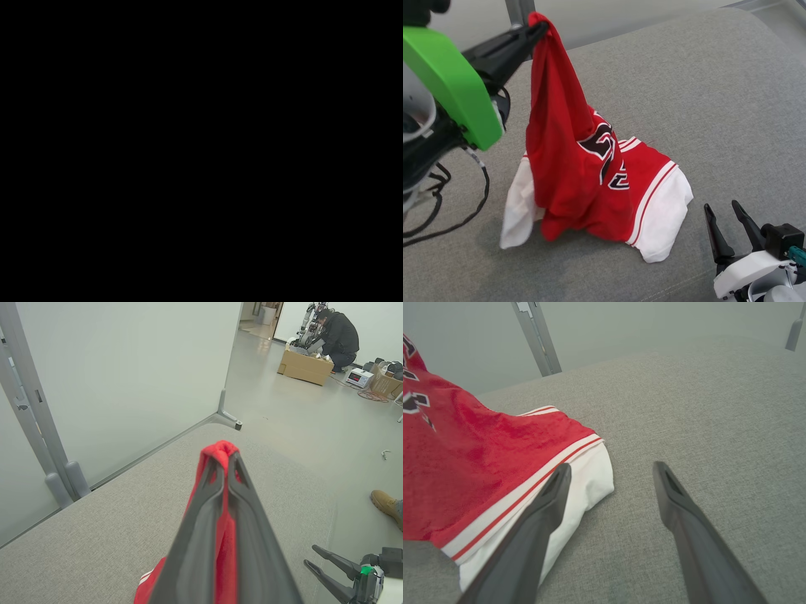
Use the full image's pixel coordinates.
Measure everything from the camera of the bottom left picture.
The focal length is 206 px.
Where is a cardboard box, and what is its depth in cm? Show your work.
Pixel: (305, 367)
Edge pixels: (281, 359), (328, 376)
Span in the image = √((328 - 281)² + (376 - 359)²) = 50 px
Real span ≈ 60.0 cm
Distance = focal length · real span / span in the image = 206 · 60.0 / 50 = 247.2 cm
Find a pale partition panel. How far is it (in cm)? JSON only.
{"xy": [118, 377], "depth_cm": 66.9}
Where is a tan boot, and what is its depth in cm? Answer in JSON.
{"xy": [389, 507], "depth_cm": 102.6}
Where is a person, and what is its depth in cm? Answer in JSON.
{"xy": [339, 335], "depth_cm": 293.4}
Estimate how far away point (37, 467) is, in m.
0.573
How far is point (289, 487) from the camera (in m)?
0.589
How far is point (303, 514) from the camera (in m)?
0.528
